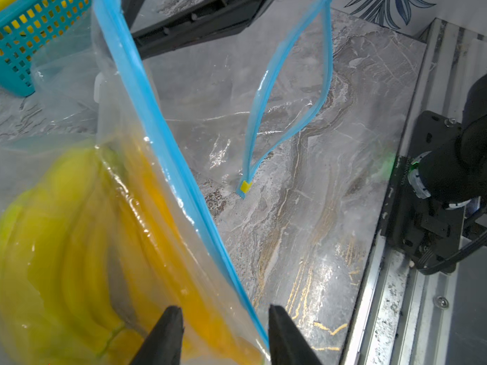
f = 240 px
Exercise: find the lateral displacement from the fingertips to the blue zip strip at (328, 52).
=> Right 159 mm.
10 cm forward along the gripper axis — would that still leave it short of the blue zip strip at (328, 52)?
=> Yes.
